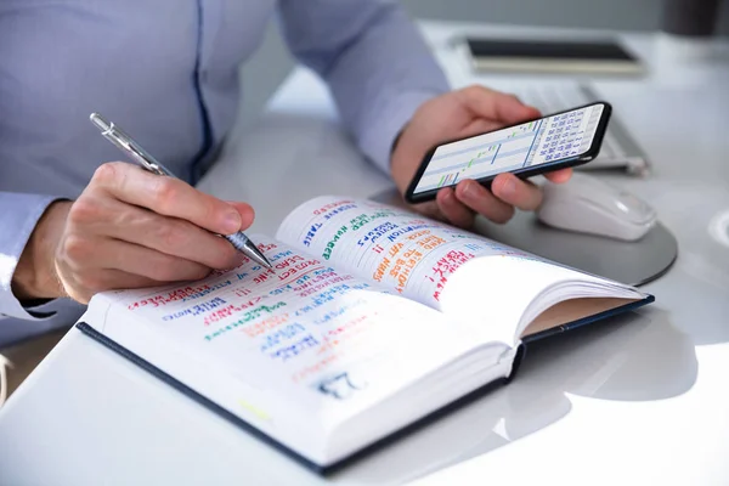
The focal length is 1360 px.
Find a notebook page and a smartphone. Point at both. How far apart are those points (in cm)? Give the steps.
Notebook page: pixel (286, 338), depth ≈ 68.6 cm
Smartphone: pixel (514, 150), depth ≈ 86.2 cm
Gap in the image plane ≈ 17.2 cm
Depth gap = 86.2 − 68.6 = 17.6 cm
Total distance = √(gap in the image plane² + depth gap²) = √(17.2² + 17.6²) = 24.6 cm
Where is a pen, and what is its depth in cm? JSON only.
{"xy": [162, 169], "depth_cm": 75.9}
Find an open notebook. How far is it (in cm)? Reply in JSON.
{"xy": [350, 328], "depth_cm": 69.6}
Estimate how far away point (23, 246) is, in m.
0.80
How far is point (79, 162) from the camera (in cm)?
98.2
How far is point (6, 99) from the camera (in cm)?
92.3
